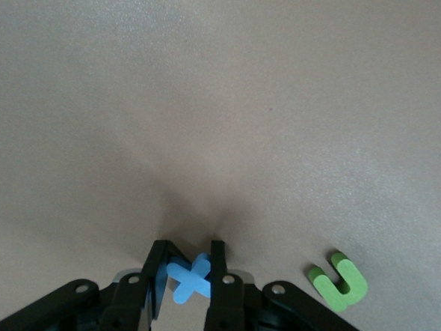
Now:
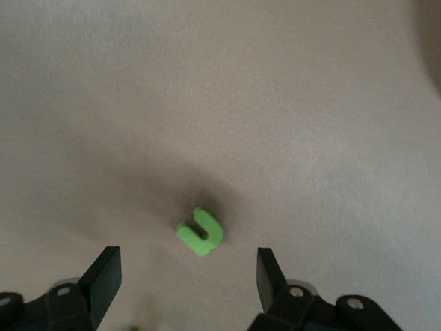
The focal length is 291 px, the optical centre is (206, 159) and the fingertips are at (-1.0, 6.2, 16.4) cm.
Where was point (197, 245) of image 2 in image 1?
[335, 298]
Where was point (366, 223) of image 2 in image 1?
out of view
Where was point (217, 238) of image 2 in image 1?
[359, 293]
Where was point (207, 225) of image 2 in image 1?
[351, 278]
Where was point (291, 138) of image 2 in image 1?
out of view
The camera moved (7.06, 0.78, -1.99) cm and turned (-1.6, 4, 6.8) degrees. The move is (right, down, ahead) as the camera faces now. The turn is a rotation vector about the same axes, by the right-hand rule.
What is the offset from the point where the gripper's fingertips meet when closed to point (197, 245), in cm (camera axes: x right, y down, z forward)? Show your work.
Same point in image 1: (335, 298)
Lens distortion: small
With the camera's turn undone = (335, 298) rotated by (1.6, -4, -6.8) degrees = (324, 270)
Disparity in x = 324 - 197 = 127 px
Pixels from centre = 324 - 206 = 118 px
Depth = (focal length * move right - pixels from centre * move ahead) / disparity = (291 * 7.06 - 118 * (-1.99)) / 127 = (2054.46 - (-234.82)) / 127 = 2289.28 / 127 = 18.0 cm
Right of the camera = (x - centre x) * depth / focal length = (197 - 206) * 18.0 / 291 = -0.6 cm
Down from the camera = (y - centre y) * depth / focal length = (245 - 159) * 18.0 / 291 = 5.3 cm
Offset = (right, down, depth) - fingertips = (-0.6, 5.3, 18.0) - (-1.0, 6.2, 16.4) = (0.4, -0.9, 1.6) cm
Between the fingers? no
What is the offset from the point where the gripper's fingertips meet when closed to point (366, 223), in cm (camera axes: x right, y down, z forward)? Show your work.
Same point in image 1: out of view, so can't triangulate
Depth by eye ≈ 18.5 cm
Right of the camera = (x - centre x) * depth / focal length = (366 - 206) * 18.5 / 291 = 10.2 cm
Down from the camera = (y - centre y) * depth / focal length = (223 - 159) * 18.5 / 291 = 4.1 cm
Offset = (right, down, depth) - fingertips = (10.2, 4.1, 18.5) - (-1.0, 6.2, 16.4) = (11.2, -2.1, 2.1) cm
Between the fingers? no
